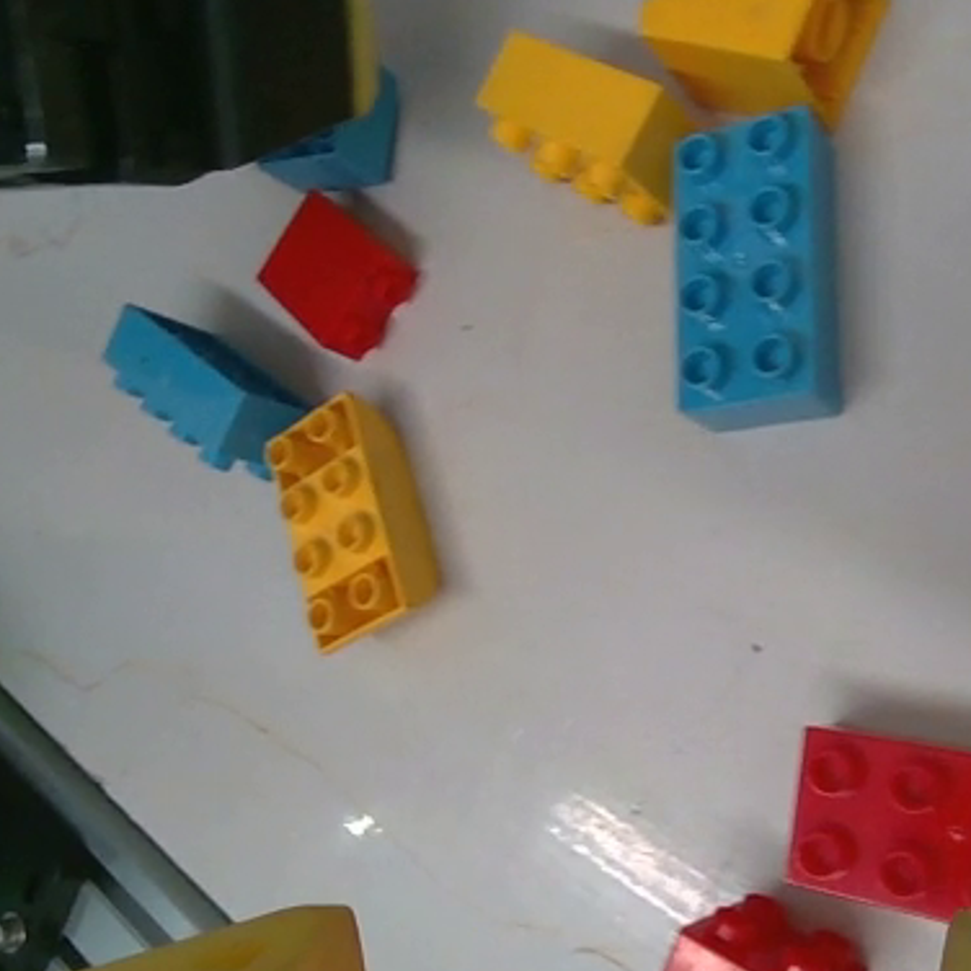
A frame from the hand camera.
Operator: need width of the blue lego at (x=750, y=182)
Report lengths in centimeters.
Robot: 3.4 centimeters
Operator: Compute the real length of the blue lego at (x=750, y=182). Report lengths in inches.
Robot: 2.5 inches
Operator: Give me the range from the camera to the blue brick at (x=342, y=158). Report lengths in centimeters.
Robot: 27.7 centimeters
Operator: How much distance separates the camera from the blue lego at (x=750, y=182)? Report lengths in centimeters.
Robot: 21.8 centimeters
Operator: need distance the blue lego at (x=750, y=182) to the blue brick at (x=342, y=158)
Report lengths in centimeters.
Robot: 12.5 centimeters
